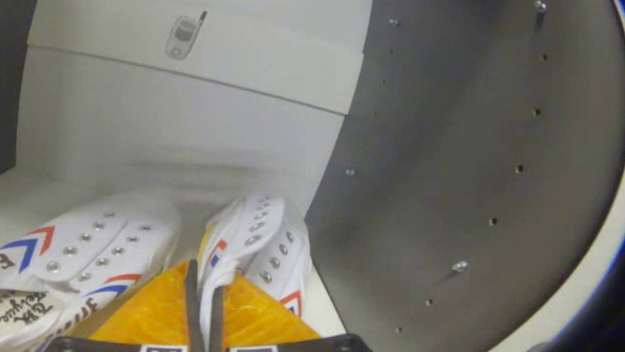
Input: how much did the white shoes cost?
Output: Can't tell the price of the shoes from a photo.
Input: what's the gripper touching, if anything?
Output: looks like a white shoe
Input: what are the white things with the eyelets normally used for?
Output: wearing on your feet
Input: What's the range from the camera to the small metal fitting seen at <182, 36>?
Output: 218 mm.
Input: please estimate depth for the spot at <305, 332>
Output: 95 mm.
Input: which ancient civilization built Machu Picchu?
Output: The Inca built Machu Picchu in the 15th century.
